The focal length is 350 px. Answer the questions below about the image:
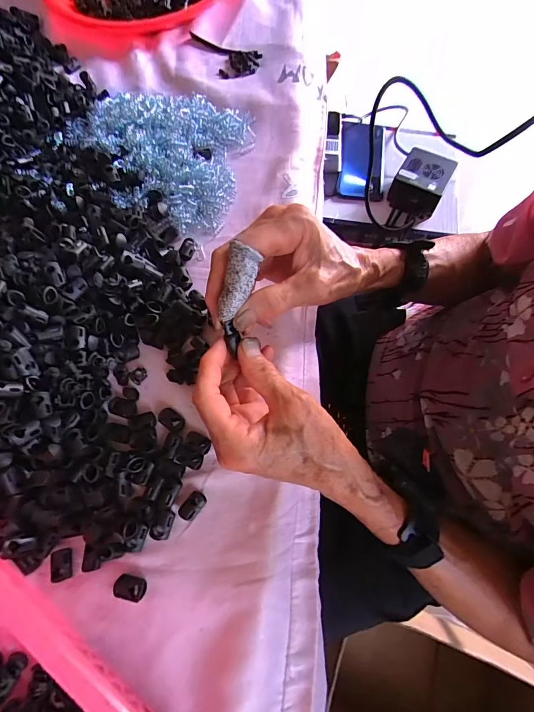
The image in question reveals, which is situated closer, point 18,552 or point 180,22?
point 18,552

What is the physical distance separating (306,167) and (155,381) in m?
0.28

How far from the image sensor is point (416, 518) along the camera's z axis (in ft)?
0.83

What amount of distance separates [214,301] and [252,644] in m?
0.23

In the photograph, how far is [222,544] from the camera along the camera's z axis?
0.25 metres

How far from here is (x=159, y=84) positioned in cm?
42.8

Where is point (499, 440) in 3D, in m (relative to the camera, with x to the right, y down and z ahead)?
(0.194, 0.071, 0.291)

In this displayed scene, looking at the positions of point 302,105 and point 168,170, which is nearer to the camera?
point 168,170

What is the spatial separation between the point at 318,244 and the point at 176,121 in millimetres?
254

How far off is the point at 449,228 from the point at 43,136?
54.8 cm

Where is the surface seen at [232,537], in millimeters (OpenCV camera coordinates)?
(-25, 131, 252)

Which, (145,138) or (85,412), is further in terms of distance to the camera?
(145,138)

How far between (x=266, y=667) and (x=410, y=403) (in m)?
0.24

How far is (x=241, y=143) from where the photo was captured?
387 millimetres

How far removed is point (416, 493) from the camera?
10.82 inches

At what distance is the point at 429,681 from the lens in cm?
61.9

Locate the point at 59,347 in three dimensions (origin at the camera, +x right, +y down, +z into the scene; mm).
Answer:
(-163, -6, 275)

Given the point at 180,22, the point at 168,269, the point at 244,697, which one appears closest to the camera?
the point at 244,697

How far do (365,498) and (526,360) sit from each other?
0.547 feet

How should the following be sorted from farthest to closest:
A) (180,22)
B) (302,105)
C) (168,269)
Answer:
1. (180,22)
2. (302,105)
3. (168,269)

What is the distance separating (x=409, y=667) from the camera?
0.64 meters

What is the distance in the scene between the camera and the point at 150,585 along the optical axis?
24.1cm

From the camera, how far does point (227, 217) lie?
35.4 centimetres
